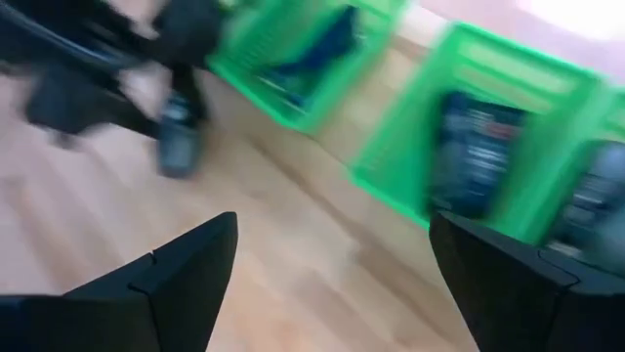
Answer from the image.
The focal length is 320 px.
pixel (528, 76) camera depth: 24.1 cm
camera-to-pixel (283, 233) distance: 29.4 cm
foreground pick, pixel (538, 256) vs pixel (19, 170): Pixel (538, 256)
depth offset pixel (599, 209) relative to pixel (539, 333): 13.8 cm
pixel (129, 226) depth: 33.5 cm
